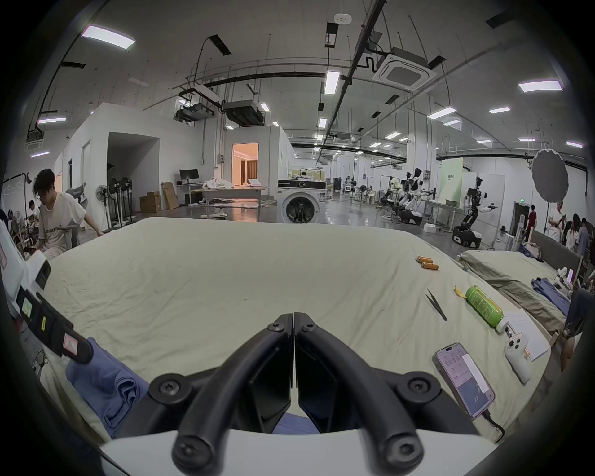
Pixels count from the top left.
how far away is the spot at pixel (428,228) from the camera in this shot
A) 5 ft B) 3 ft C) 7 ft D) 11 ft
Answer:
D
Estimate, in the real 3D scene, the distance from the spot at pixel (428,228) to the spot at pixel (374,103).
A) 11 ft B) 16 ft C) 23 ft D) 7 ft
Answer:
C
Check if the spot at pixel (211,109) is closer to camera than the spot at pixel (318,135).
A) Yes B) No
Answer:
A
